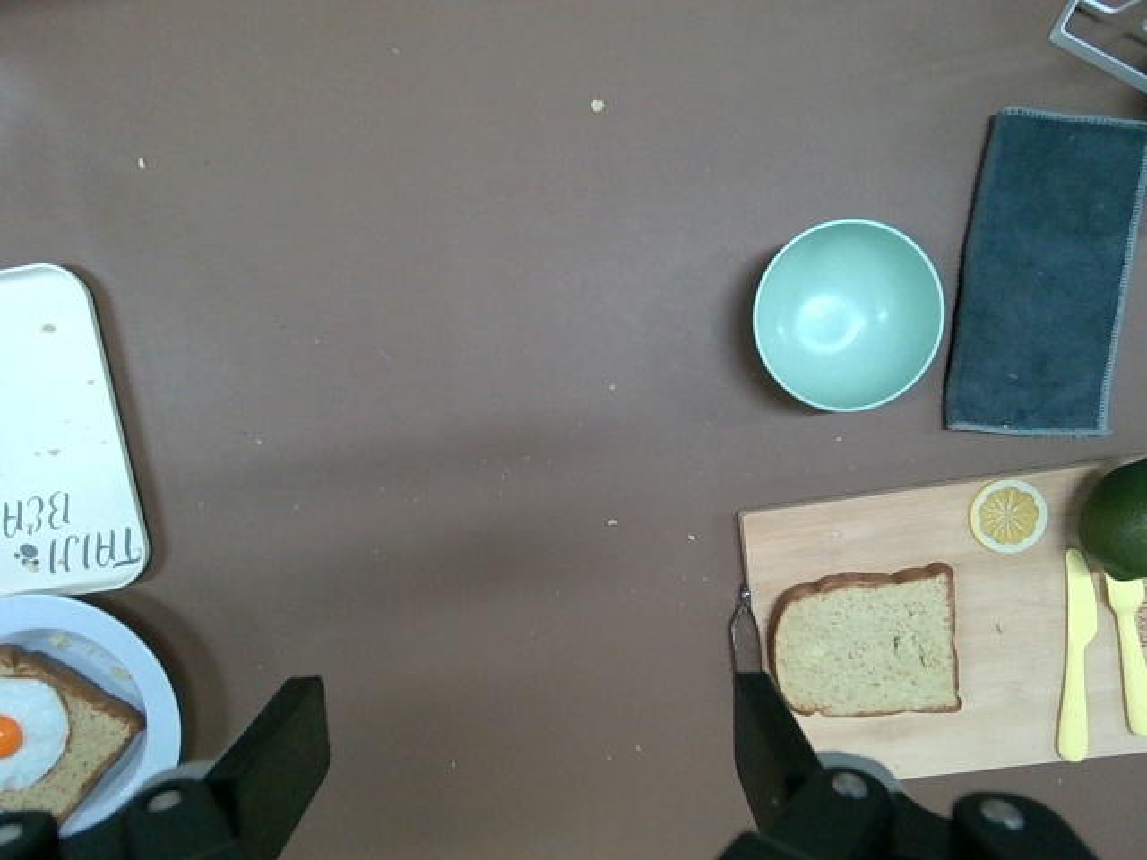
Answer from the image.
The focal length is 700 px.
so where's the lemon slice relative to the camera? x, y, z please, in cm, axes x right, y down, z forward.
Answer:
[33.4, 6.0, 53.2]
